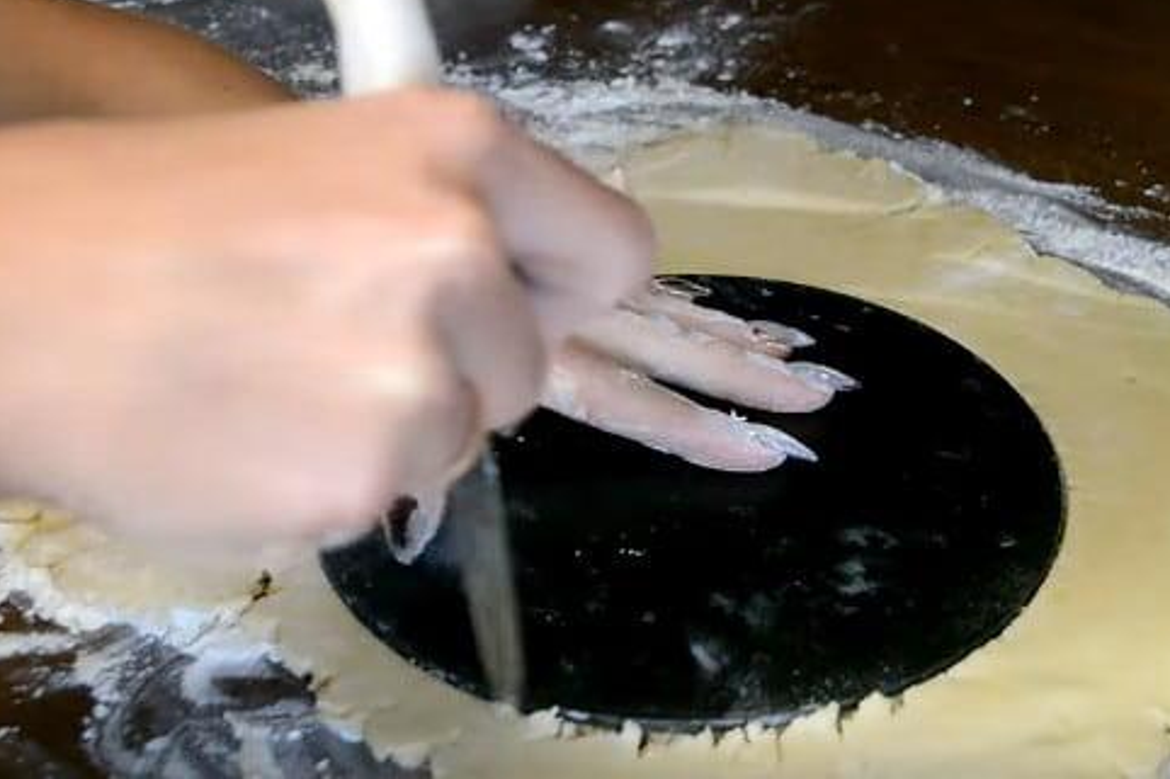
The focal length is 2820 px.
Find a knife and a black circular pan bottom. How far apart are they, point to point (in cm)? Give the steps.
Knife: at (375, 66), depth: about 69.1 cm
Black circular pan bottom: at (751, 547), depth: about 86.4 cm
Offset across the image: about 16.8 cm
Depth offset = 86.4 - 69.1 = 17.3 cm
Straight-line distance = sqrt(offset across the image^2 + depth offset^2) = sqrt(16.8^2 + 17.3^2) = 24.1 cm
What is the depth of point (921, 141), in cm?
112.5
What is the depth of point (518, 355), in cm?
65.1
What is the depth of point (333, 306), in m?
0.630
